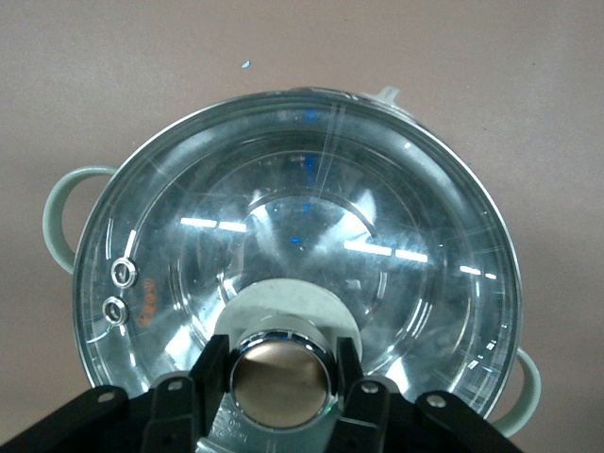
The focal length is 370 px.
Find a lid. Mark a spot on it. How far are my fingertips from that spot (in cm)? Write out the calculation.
Where the fingertips would meet: pixel (282, 368), depth ≈ 16.4 cm
Lid: pixel (322, 188), depth ≈ 21.3 cm
Forward = object depth - fingertip depth = 21.3 - 16.4 = 4.9 cm
Right of the fingertips ≈ 2.0 cm
Down from the fingertips ≈ -8.7 cm
Total distance = sqrt(forward^2 + right^2 + down^2) = sqrt(4.9^2 + 2.0^2 + (-8.7)^2) = 10.2 cm
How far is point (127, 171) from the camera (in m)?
0.191
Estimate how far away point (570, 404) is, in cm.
34.4
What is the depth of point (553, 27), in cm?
29.2
